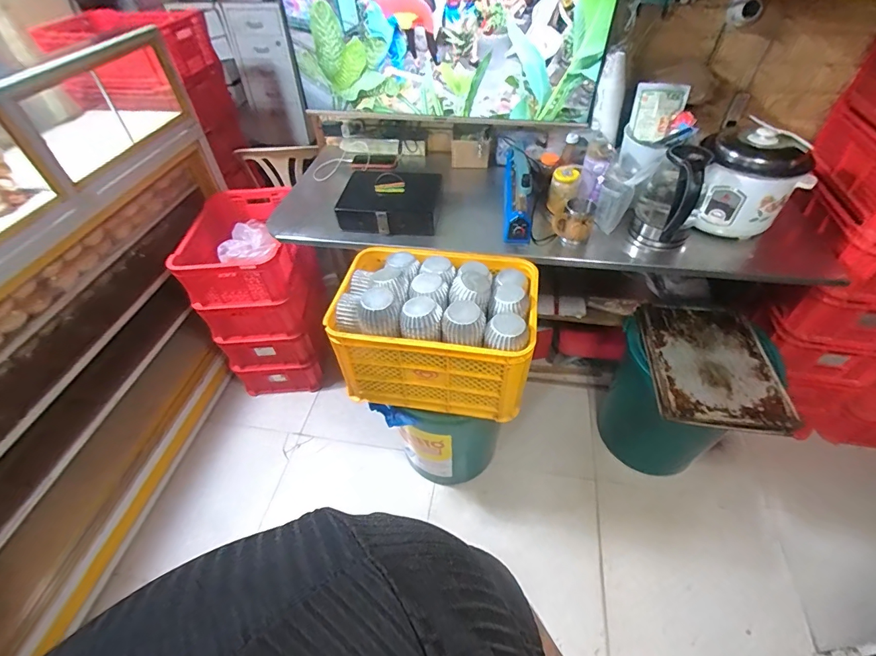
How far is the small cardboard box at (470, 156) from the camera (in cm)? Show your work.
Edges: (451, 154), (489, 154)
True span ≈ 13.7 cm
Apparent span = 489 - 451 = 38 px
Focal length ≈ 410 px
Distance = focal length · true span / apparent span = 410 · 13.7 / 38 = 147.8 cm
